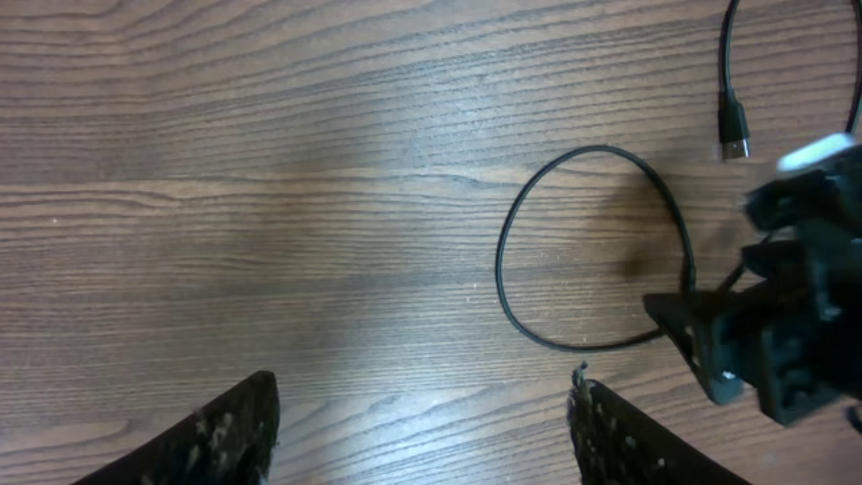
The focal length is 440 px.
Q: What move do the gripper fingers need, in their own frame, to reach the small plug? Answer in a sentence.
A: That's 21.9 cm right, 1.9 cm up and 25.5 cm forward.
